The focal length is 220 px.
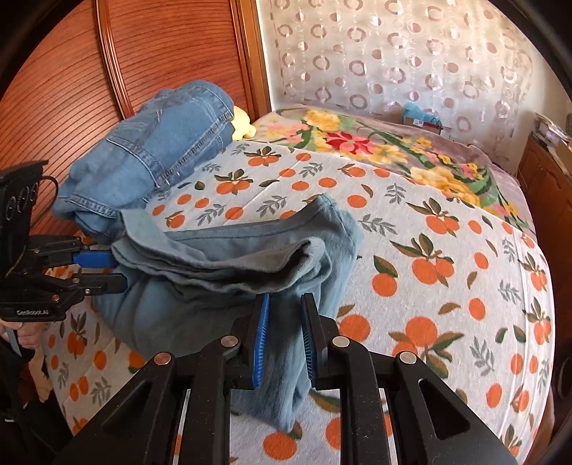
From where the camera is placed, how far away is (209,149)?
311 mm

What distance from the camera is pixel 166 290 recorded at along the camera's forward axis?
157mm

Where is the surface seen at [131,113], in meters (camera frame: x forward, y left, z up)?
(0.592, 0.555, 0.479)

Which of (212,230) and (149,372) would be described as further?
(212,230)

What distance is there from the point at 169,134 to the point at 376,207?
10.34 inches

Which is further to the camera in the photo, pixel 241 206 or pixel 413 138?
pixel 413 138

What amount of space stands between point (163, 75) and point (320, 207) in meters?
0.927

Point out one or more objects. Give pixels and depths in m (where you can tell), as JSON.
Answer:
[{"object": "bed", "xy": [447, 286], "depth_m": 0.150}, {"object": "headboard", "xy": [72, 89]}, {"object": "pants", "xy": [229, 272], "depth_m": 0.146}]

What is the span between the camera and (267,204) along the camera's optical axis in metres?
0.245

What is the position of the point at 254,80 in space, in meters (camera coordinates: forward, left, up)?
(1.057, 0.160, 0.942)

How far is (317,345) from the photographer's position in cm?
7.8

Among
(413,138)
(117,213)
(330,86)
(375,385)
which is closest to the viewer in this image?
(375,385)

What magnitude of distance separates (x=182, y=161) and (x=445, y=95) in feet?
6.359

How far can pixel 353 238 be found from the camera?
166 millimetres

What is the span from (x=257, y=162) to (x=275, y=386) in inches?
11.13

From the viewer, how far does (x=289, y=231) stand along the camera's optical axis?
0.186 meters

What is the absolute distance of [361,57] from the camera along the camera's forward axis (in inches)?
49.71

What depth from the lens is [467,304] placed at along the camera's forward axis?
135 mm
